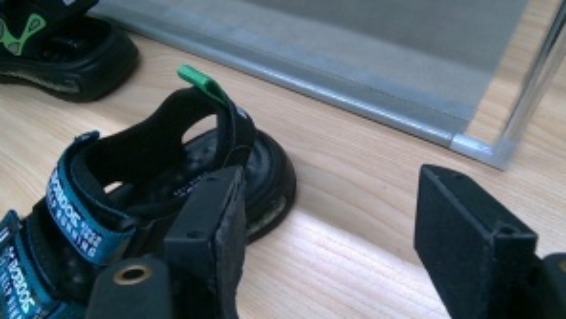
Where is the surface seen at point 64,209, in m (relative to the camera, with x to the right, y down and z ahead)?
(-0.088, 0.020, 0.169)

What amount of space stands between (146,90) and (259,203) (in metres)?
0.162

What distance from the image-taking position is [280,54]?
1.111ft

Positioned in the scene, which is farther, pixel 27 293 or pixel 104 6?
pixel 104 6

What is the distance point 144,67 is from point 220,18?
0.272ft

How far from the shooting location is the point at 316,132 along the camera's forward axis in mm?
287

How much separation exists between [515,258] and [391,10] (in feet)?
1.067

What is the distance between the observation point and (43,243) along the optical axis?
19.5 centimetres

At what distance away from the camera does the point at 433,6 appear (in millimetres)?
352

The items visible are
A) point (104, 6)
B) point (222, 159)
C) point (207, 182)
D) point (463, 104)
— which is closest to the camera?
point (207, 182)

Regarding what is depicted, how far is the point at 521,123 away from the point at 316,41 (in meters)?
0.178

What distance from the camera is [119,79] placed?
33.7 centimetres

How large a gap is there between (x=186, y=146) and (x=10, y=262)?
105mm

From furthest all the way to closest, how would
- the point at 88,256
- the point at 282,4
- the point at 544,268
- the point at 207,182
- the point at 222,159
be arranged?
the point at 282,4 > the point at 222,159 > the point at 88,256 > the point at 207,182 > the point at 544,268

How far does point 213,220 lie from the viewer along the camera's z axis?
0.252 feet

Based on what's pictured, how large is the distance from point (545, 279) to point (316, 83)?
0.256m

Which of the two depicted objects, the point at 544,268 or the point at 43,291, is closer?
the point at 544,268

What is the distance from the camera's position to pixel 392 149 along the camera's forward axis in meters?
0.270

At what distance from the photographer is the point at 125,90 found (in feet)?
1.105

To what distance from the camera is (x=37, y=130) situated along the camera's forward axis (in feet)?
1.053

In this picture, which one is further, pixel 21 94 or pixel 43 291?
pixel 21 94

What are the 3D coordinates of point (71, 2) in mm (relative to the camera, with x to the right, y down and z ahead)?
(-150, -112, 302)

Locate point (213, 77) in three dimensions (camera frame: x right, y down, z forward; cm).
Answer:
(-5.5, -6.5, 33.4)
